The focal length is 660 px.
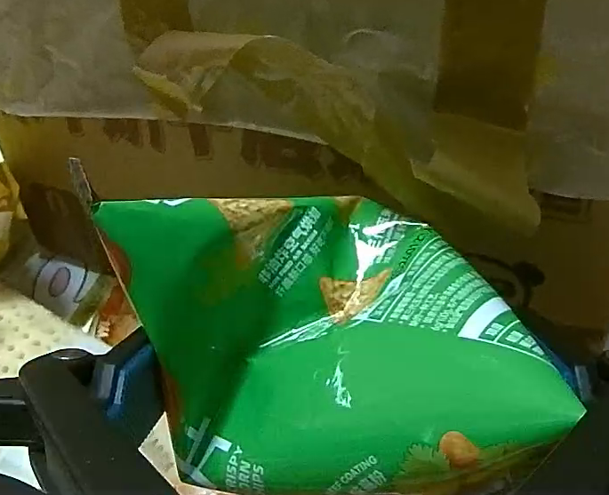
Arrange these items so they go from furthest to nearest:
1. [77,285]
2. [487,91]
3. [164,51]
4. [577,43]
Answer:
[77,285] → [164,51] → [487,91] → [577,43]

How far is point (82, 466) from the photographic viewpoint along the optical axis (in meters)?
0.069

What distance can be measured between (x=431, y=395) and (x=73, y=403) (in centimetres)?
5.2

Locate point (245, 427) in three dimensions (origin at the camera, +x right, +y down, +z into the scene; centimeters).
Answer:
(-1.0, 3.0, 10.8)

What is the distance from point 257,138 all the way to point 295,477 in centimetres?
15.2

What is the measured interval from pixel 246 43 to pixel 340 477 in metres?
0.150

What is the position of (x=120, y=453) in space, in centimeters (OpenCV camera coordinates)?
(-2.1, 2.4, 7.2)

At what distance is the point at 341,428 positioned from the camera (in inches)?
3.97

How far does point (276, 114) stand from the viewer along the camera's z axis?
22.2 centimetres

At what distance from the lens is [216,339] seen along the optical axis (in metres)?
0.113

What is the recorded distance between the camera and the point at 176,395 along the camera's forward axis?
11.0 cm

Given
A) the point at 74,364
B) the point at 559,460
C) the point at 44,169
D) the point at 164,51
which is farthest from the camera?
the point at 44,169

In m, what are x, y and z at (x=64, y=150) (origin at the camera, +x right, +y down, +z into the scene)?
(-0.108, -0.041, 0.284)

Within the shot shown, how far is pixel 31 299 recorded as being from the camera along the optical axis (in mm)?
330

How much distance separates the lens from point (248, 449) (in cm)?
10.6

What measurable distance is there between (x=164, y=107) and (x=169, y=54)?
0.024 meters

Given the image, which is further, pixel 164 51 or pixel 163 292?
pixel 164 51

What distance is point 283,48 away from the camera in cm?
20.4

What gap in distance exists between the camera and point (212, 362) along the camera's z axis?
0.113 metres

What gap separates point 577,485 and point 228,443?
0.201 ft

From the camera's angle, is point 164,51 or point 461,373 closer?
point 461,373

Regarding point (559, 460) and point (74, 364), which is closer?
point (559, 460)

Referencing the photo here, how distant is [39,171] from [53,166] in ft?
0.044
